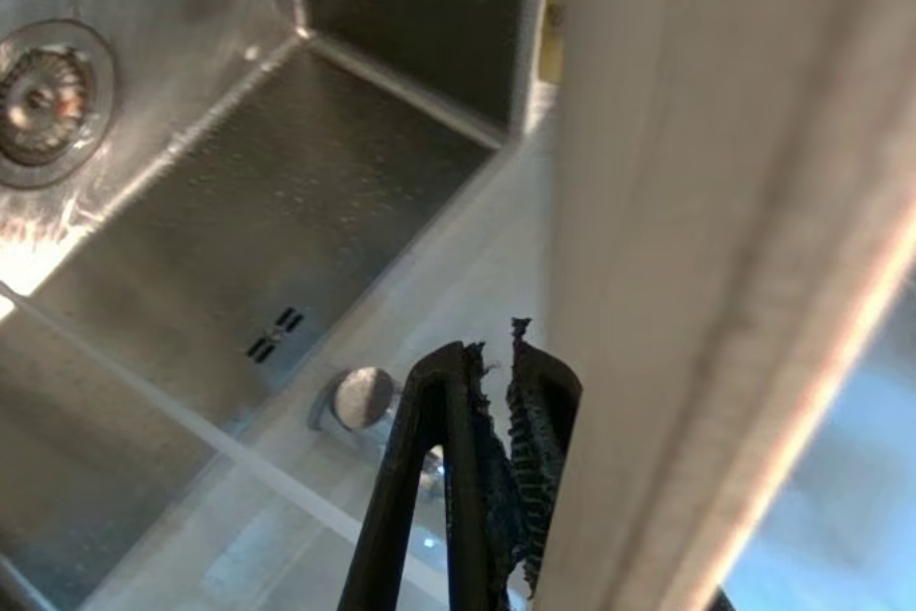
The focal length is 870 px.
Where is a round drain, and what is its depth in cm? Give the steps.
Pixel: (43, 81)
Edge pixels: (31, 187), (48, 22)
Apparent size = sqrt((48 - 31)**2 + (187 - 22)**2) = 166 px
True size ~ 10.9 cm
Distance from the camera = focal length * true size / apparent size = 870 * 10.9 / 166 = 57.1 cm
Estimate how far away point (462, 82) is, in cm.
71.4
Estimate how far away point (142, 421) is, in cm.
59.4
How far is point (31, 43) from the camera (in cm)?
51.0
